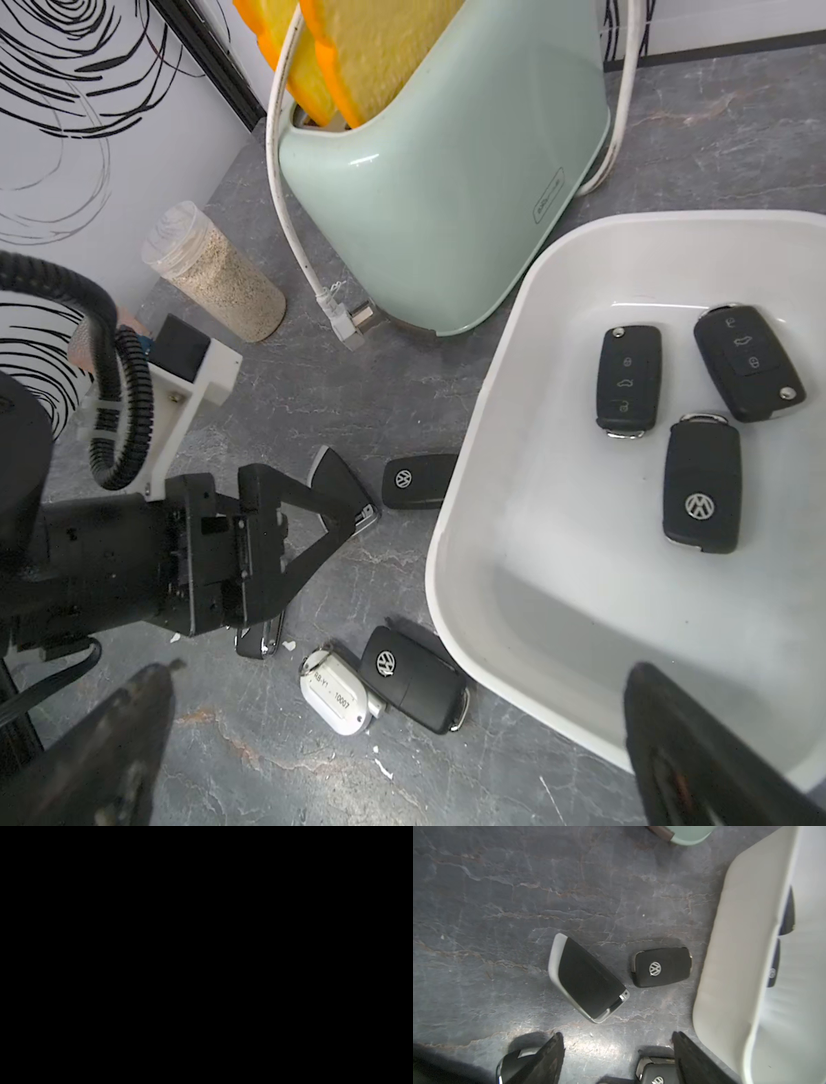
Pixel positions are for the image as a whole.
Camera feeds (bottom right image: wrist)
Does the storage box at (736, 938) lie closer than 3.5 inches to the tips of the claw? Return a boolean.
false
